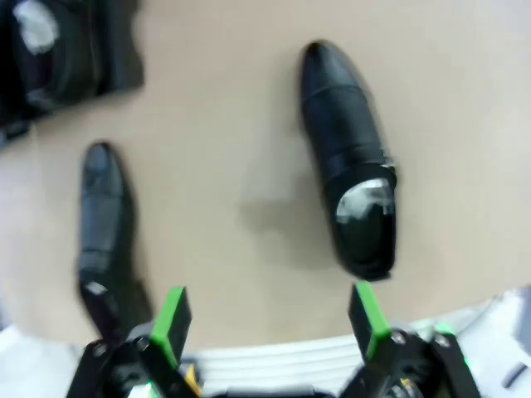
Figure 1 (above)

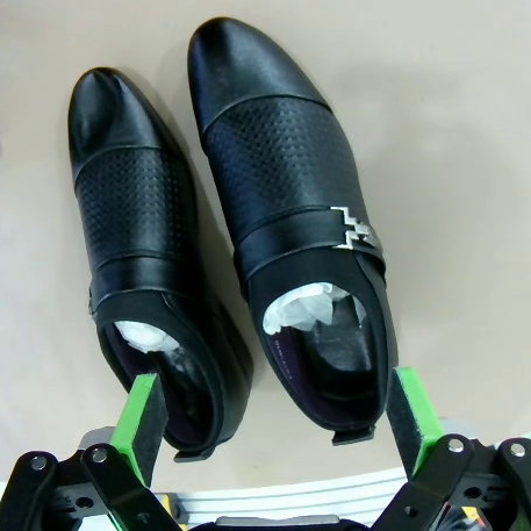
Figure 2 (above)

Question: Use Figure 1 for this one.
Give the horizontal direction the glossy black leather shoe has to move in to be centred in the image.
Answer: left

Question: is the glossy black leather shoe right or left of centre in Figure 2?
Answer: left

